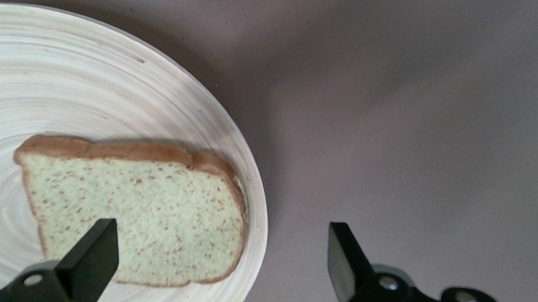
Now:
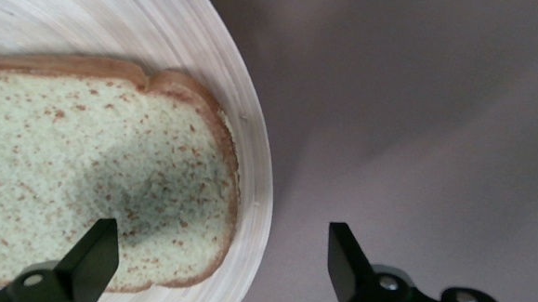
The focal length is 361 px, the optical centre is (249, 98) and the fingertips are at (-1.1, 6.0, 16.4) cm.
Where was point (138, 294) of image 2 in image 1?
[180, 288]
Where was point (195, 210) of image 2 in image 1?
[219, 236]
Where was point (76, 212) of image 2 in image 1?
[145, 237]
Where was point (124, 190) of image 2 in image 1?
[175, 224]
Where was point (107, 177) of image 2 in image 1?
[165, 217]
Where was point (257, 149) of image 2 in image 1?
[258, 197]
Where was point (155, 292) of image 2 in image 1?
[191, 287]
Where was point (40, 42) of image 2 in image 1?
[121, 132]
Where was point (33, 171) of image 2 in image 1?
[120, 213]
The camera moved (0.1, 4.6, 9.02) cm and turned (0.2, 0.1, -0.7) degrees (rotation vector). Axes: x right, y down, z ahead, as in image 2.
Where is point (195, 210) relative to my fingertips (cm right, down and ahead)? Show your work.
In image 1: (219, 236)
Lens distortion: small
Without the rotation = (219, 236) rotated by (-0.2, -0.1, 0.7) degrees = (217, 237)
Parallax in y = 237 − 210 = 27 px
Pixels from centre = 237 − 98 = 139 px
Depth = (focal length × move down − pixels from centre × move ahead) / parallax = (361 × 4.6 − 139 × 9.02) / 27 = (1660.6 − 1253.78) / 27 = 406.82 / 27 = 15.1 cm
Right of the camera = (x − centre x) × depth / focal length = (195 − 249) × 15.1 / 361 = -2.3 cm
Down from the camera = (y − centre y) × depth / focal length = (210 − 98) × 15.1 / 361 = 4.7 cm
Offset = (right, down, depth) − fingertips = (-2.3, 4.7, 15.1) − (-1.1, 6.0, 16.4) = (-1.2, -1.3, -1.3) cm
Between the fingers? maybe
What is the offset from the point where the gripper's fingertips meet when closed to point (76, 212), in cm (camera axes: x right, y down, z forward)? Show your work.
In image 1: (145, 237)
Lens distortion: small
Without the rotation = (145, 237) rotated by (-0.2, -0.1, 0.7) degrees = (142, 237)
Parallax in x = 142 − 76 = 66 px
Pixels from centre = 142 − 249 = -107 px
Depth = (focal length × move right − pixels from centre × move ahead) / parallax = (361 × 0.1 − (-107) × 9.02) / 66 = (36.1 − (-965.14)) / 66 = 1001.24 / 66 = 15.2 cm
Right of the camera ≈ -7.4 cm
Down from the camera ≈ 4.9 cm
Offset = (right, down, depth) − fingertips = (-7.4, 4.9, 15.2) − (-1.1, 6.0, 16.4) = (-6.3, -1.1, -1.2) cm
Between the fingers? no
